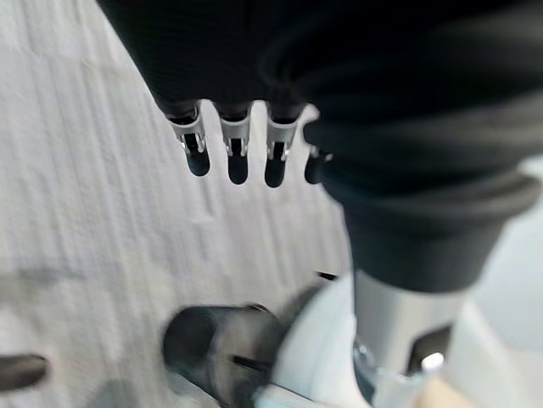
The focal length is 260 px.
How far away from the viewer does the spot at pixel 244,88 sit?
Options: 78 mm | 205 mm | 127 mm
78 mm

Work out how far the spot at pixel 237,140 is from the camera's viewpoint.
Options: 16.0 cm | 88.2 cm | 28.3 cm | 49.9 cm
16.0 cm

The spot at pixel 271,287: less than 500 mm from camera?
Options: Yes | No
No

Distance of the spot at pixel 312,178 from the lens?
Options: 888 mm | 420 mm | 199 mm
199 mm

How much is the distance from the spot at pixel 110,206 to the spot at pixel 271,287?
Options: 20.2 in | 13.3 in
20.2 in

